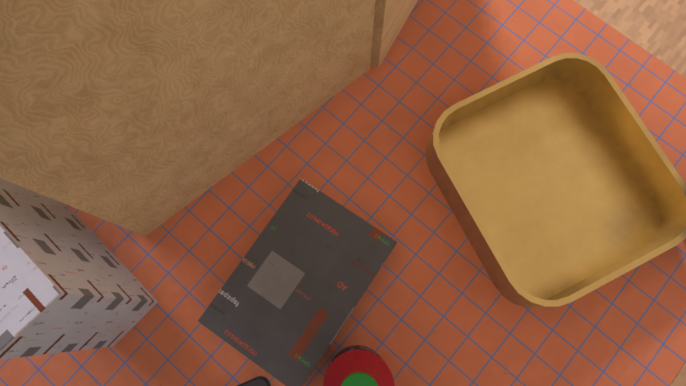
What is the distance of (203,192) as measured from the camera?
0.553 metres

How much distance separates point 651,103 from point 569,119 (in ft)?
0.316

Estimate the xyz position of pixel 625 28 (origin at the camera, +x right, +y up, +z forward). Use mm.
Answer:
(776, 452, 1422)

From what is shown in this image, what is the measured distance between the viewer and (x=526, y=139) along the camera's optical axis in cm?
56.1

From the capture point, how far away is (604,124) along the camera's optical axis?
1.841 ft

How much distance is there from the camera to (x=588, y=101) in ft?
1.865

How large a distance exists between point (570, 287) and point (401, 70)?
0.956 feet

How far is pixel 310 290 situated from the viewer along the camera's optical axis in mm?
500

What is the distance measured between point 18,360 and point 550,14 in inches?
26.80

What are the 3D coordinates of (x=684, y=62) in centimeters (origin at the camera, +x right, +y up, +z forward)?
(92.2, 35.1, 139.5)

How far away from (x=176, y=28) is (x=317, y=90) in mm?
232

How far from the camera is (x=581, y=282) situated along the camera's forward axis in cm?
51.6

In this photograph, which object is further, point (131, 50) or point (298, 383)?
point (298, 383)

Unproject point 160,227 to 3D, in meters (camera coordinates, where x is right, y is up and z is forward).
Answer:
(-0.193, -0.036, 0.547)

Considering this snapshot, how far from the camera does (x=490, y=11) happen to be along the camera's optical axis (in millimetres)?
601

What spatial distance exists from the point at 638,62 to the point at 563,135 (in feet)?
0.422

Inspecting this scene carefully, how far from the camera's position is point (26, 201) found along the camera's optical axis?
451mm

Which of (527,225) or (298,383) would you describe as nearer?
(298,383)

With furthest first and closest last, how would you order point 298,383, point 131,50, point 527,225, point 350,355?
point 527,225 → point 298,383 → point 350,355 → point 131,50

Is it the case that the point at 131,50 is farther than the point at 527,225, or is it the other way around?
the point at 527,225

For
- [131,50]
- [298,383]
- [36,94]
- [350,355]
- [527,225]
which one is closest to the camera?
[36,94]

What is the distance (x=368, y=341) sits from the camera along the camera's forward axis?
517 millimetres

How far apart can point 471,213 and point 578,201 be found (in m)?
0.136
